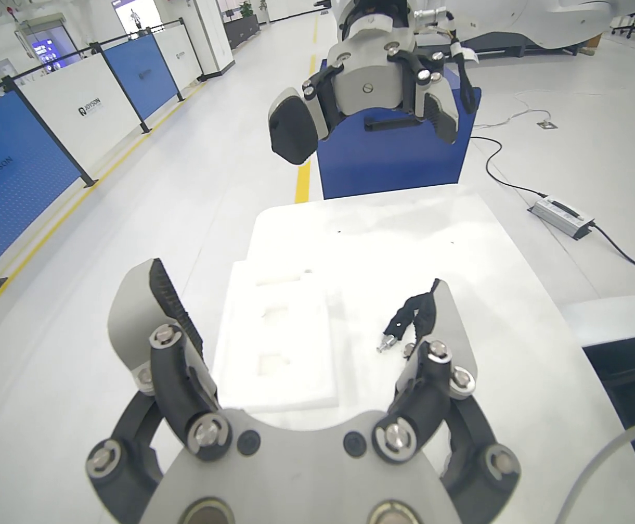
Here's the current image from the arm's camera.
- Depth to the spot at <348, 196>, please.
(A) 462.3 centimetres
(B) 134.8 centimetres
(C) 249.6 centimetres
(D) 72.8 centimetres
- (D)
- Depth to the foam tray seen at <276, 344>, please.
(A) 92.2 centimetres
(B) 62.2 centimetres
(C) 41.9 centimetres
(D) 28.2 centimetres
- (C)
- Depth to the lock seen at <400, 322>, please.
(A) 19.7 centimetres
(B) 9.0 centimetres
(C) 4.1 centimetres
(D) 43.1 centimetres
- (D)
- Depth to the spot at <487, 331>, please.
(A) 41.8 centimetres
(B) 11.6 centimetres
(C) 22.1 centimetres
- (A)
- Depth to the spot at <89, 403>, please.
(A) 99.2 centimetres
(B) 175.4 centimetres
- (A)
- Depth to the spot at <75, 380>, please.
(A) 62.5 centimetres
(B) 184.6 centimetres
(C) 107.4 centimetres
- (C)
